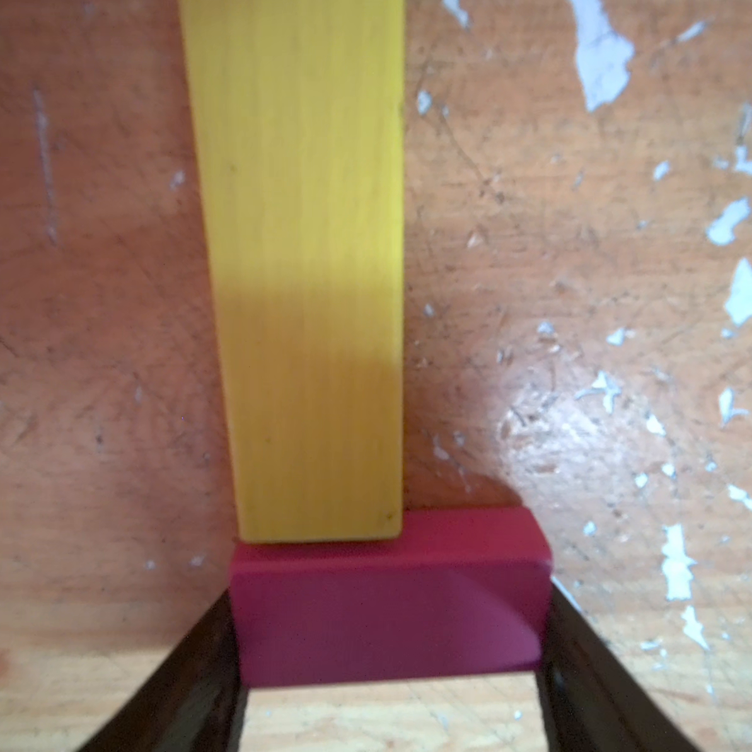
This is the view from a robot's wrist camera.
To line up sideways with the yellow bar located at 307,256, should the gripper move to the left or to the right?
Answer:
left
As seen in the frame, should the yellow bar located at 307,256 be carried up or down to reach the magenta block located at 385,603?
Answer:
down
